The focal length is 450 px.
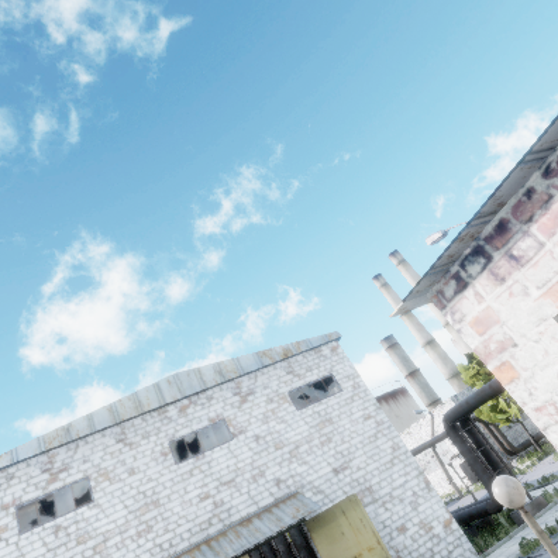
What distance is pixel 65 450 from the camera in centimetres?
1917

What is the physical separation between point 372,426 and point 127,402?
39.7 ft

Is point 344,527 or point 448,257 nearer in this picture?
point 448,257

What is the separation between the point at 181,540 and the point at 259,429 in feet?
18.7

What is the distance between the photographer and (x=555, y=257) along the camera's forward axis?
10.5 feet

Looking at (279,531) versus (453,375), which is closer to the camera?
(279,531)

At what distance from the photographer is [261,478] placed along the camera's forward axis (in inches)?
827

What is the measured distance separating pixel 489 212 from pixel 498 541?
2395 centimetres

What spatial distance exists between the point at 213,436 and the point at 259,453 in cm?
992

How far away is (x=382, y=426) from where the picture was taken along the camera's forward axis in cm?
2420

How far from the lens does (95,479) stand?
1892 centimetres

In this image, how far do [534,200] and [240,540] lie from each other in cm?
1880

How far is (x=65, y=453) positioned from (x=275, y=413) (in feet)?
31.9

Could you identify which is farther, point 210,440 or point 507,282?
point 210,440

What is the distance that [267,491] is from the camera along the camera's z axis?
68.1ft

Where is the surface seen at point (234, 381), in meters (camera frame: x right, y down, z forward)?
(-2.42, 5.08, 23.28)

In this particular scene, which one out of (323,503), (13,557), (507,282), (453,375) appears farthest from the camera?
(453,375)

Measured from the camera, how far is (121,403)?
20.7m

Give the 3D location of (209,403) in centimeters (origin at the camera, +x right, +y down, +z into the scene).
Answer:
(-354, 595, 2222)

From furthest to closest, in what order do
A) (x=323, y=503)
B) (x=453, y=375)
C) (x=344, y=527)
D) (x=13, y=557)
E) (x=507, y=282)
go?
(x=453, y=375) > (x=323, y=503) > (x=344, y=527) > (x=13, y=557) > (x=507, y=282)

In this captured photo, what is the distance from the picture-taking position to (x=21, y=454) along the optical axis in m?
18.3

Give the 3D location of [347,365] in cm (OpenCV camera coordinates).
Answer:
(347, 457, 2571)

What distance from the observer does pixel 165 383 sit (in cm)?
2183
